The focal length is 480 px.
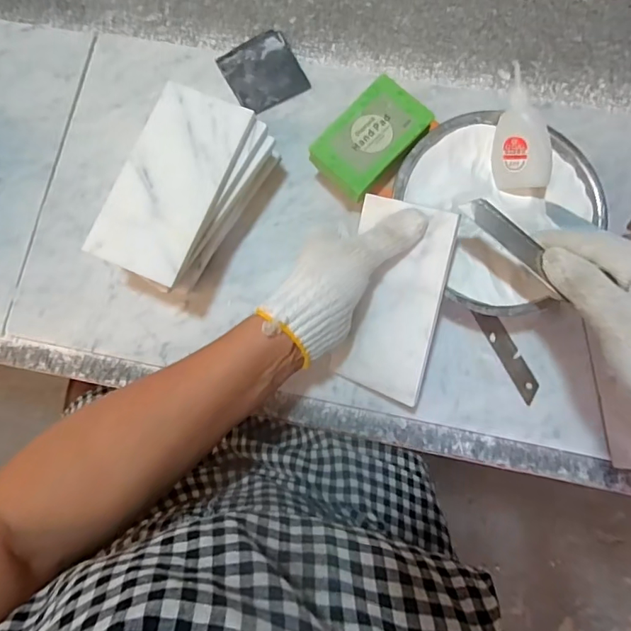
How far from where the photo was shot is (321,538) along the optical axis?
0.926ft

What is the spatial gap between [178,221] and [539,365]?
1.044 ft

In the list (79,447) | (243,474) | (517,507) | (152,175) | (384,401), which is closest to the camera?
(79,447)

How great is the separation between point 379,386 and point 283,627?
20.2 centimetres

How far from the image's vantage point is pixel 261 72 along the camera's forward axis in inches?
17.20

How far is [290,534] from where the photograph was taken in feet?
0.93

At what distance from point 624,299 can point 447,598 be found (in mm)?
187

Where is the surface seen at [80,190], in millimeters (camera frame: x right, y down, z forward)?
(-220, -120, 436)

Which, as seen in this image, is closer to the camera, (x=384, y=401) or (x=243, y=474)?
(x=384, y=401)

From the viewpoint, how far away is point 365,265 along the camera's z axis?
13.51 inches

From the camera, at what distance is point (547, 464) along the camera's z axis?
0.43m

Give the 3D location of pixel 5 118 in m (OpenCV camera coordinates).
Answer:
(-0.305, -0.195, 0.443)

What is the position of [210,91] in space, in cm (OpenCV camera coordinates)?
(-10.2, -22.0, 43.7)

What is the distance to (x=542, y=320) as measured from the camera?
1.382ft

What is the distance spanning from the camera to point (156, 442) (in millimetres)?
320

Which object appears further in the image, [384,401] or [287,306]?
[384,401]

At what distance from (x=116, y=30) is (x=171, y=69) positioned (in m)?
0.08

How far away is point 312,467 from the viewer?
44.3 cm

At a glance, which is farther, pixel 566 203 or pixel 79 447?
pixel 566 203

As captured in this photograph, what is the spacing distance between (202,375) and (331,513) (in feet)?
0.60

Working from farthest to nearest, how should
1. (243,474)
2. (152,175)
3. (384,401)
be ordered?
(243,474) > (384,401) > (152,175)

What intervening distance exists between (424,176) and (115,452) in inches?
11.88

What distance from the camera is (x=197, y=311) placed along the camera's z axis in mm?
433
